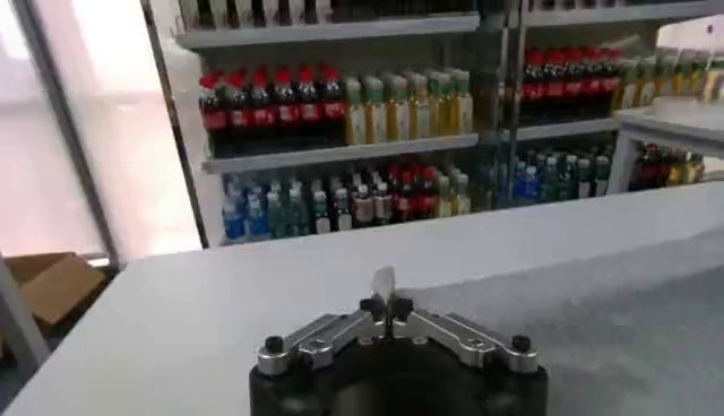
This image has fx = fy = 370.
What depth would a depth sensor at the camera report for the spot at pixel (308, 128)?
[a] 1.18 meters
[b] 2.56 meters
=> a
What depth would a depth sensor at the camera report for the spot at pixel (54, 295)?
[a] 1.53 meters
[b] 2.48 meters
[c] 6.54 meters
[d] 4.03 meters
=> a
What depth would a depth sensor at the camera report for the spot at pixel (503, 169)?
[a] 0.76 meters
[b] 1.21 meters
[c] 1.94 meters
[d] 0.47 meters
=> b
